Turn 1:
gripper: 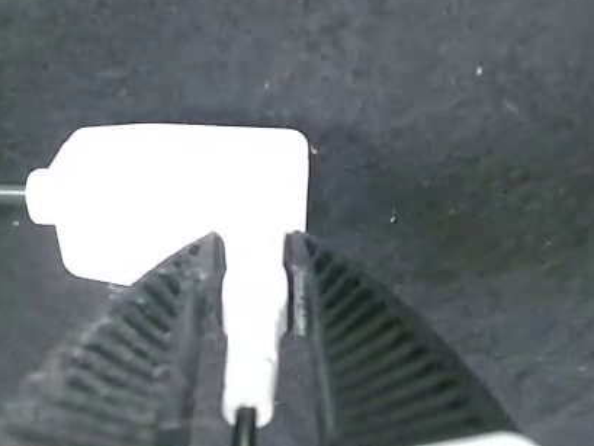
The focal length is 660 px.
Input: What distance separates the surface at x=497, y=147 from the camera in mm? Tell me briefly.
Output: I'd say 141 mm.
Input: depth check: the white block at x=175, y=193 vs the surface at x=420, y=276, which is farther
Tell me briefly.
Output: It's the surface at x=420, y=276.
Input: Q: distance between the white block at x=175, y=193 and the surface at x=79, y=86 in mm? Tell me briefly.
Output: Close to 31 mm.
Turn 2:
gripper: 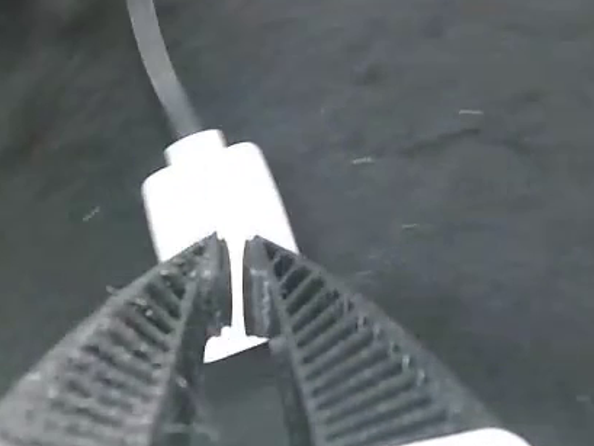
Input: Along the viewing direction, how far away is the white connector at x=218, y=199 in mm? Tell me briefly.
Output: 161 mm or so.
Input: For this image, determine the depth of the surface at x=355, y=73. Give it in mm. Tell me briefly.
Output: I'd say 186 mm.
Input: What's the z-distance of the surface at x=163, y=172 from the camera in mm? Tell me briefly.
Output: The camera is 170 mm from the surface at x=163, y=172.
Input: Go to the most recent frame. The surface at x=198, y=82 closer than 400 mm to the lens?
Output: yes
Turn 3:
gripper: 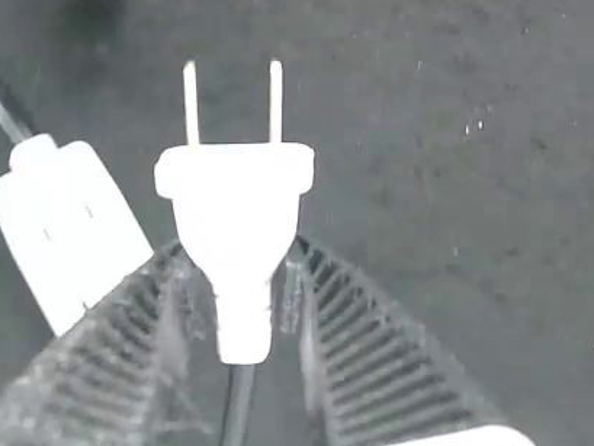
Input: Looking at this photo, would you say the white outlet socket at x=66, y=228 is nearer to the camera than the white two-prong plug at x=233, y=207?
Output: no
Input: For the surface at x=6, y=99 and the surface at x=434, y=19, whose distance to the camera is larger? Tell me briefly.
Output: The surface at x=434, y=19, it's more distant.
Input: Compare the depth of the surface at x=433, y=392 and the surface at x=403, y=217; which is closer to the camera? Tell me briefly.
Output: Closer: the surface at x=433, y=392
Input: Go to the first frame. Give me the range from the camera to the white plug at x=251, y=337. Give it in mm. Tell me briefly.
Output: I'd estimate 120 mm.
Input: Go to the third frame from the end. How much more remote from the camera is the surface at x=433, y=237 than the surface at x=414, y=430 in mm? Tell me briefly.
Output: Just about 66 mm.
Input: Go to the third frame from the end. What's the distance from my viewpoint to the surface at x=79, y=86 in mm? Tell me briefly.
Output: About 137 mm from the camera.
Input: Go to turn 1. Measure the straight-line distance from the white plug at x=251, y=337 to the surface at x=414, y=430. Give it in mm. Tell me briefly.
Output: Roughly 41 mm.
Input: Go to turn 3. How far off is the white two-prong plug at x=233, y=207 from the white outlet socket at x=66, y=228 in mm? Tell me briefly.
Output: Estimated: 95 mm.
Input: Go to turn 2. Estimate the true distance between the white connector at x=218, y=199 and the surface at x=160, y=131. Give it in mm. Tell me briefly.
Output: About 34 mm.
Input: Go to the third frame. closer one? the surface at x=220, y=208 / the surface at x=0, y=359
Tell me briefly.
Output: The surface at x=220, y=208 sits closer.
